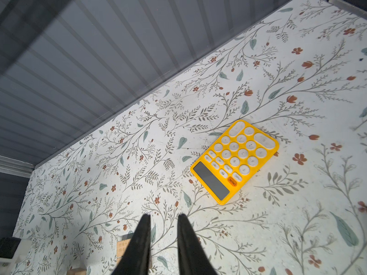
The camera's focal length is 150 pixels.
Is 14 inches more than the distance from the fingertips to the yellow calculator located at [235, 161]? Yep.
